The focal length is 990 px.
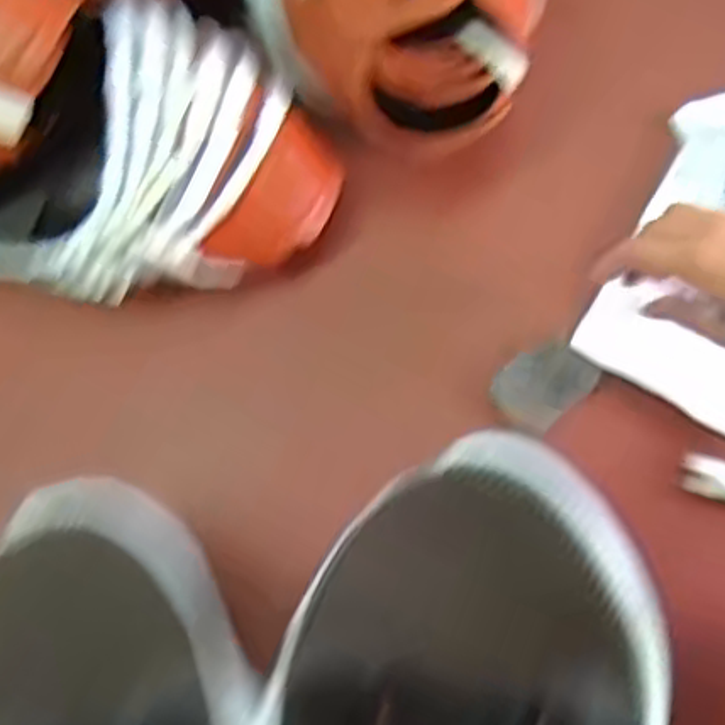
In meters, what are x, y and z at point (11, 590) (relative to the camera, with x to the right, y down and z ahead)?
(-0.194, 0.124, 0.590)

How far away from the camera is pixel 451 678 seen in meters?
0.535

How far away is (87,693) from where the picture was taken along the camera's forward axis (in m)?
0.592

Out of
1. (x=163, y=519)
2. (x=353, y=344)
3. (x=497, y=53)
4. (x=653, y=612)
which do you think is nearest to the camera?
(x=653, y=612)

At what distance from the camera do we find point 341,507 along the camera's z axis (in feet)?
2.547

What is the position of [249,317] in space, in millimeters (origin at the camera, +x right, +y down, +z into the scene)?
(-82, -34, 744)

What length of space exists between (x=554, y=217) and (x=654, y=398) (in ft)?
0.633

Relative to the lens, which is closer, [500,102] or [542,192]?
[500,102]

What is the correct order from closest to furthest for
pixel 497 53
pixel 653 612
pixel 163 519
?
pixel 653 612 → pixel 163 519 → pixel 497 53

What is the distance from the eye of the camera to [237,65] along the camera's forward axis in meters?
0.676

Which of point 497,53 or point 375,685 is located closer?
point 375,685

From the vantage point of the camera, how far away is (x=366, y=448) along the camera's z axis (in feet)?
2.523

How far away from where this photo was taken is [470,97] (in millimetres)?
646

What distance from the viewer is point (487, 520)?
52.8cm

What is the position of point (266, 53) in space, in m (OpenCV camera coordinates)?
(-0.069, -0.222, 0.702)

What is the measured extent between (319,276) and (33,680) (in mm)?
312

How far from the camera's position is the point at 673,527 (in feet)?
2.109

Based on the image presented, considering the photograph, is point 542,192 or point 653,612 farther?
point 542,192

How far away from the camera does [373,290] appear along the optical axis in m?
0.728

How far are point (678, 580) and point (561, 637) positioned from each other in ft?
0.490

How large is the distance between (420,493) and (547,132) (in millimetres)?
346

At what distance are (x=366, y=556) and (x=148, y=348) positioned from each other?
0.290 metres

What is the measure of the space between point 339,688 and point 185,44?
418 mm
